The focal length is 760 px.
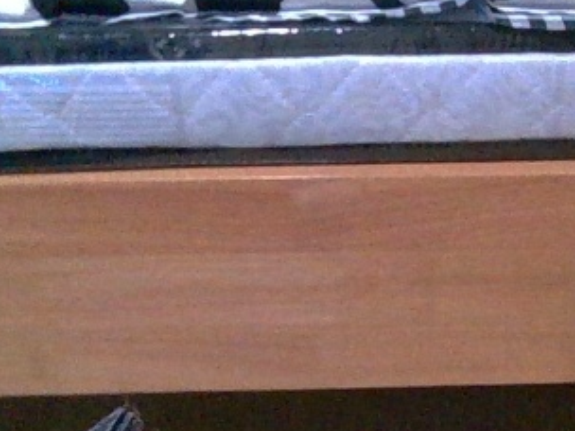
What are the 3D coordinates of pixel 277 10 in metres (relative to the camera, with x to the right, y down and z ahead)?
(-0.005, -0.129, 0.491)

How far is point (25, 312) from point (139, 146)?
0.439 feet

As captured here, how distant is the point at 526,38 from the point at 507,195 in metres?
0.102

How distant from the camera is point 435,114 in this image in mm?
476

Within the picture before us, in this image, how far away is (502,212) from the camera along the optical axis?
463 millimetres

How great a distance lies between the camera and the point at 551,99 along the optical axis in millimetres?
467

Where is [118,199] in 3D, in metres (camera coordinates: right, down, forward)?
(-0.101, -0.009, 0.475)

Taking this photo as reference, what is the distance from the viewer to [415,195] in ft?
1.512

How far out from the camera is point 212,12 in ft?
1.623

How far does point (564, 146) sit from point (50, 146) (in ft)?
1.075

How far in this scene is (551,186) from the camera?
454 mm

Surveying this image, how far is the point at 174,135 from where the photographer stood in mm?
487

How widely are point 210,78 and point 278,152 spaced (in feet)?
0.203

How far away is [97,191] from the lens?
1.557 ft

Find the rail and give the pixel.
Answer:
(381, 273)
